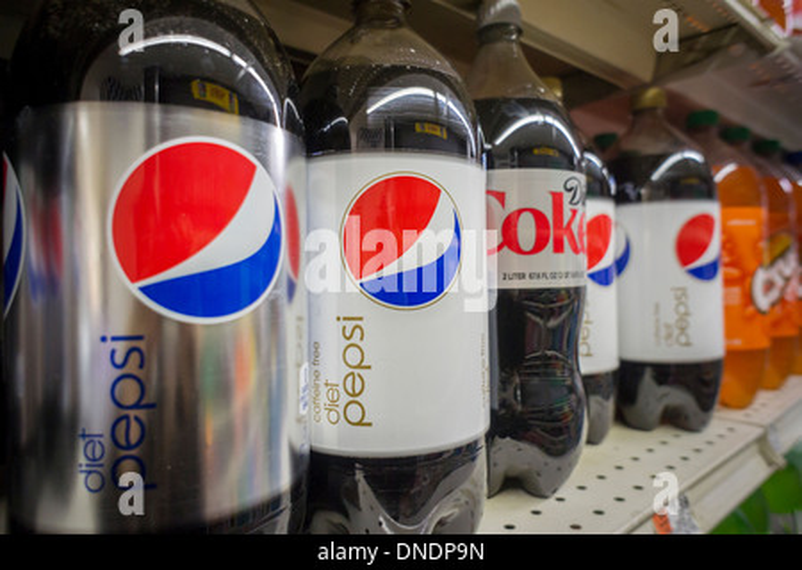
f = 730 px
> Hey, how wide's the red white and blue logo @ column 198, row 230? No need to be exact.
about 0.07 metres
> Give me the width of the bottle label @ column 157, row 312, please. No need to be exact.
about 0.11 metres
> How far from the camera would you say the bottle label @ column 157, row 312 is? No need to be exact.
about 0.27 metres
